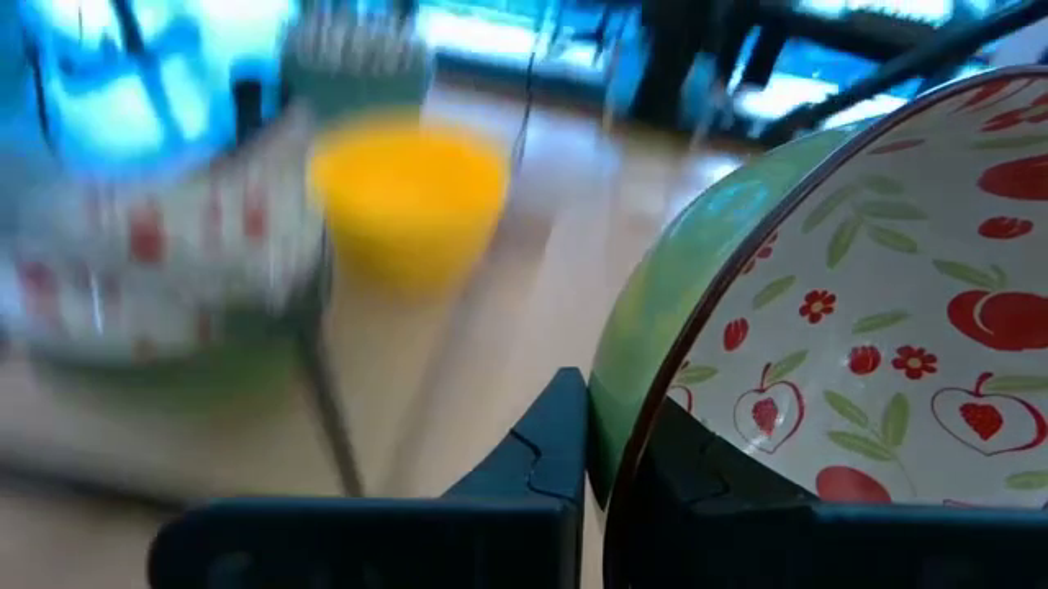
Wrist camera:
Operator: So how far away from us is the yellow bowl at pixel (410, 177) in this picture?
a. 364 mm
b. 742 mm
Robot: a
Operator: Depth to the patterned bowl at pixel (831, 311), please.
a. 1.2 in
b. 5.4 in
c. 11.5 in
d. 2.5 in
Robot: b
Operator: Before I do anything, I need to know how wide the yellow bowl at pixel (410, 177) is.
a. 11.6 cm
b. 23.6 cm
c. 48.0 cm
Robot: a
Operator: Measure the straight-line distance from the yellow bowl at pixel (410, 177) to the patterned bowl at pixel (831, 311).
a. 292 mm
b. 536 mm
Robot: a
